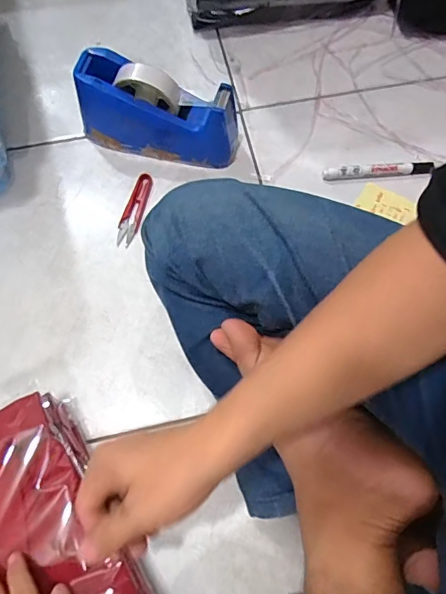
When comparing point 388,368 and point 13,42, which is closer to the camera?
point 388,368

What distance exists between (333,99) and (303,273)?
0.370 metres

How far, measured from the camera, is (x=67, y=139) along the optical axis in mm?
636

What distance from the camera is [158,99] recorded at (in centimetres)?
55.8

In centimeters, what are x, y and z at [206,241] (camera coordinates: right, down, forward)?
(-1.4, -5.0, 42.2)

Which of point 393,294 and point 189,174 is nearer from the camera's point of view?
point 393,294

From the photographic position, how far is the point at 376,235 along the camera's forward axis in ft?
1.385

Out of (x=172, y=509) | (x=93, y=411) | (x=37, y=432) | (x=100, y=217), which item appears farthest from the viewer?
(x=100, y=217)

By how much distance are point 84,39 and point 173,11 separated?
0.463 ft

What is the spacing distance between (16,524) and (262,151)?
509 mm

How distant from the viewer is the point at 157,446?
0.315 meters

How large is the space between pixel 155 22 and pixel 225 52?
12.2cm

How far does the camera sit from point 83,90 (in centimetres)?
55.6

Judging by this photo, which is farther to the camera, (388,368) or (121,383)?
(121,383)

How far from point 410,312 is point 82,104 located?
18.55 inches

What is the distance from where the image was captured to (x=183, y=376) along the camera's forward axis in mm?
530

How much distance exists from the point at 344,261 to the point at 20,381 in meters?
0.370

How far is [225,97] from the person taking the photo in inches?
21.41

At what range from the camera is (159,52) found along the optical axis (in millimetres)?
681

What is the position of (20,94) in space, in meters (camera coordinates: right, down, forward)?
(-0.286, -0.286, 0.659)

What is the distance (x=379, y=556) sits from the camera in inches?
14.63

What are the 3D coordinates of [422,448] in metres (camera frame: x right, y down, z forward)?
(0.164, 0.124, 0.383)

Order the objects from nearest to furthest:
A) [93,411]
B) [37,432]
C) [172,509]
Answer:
[172,509] → [37,432] → [93,411]
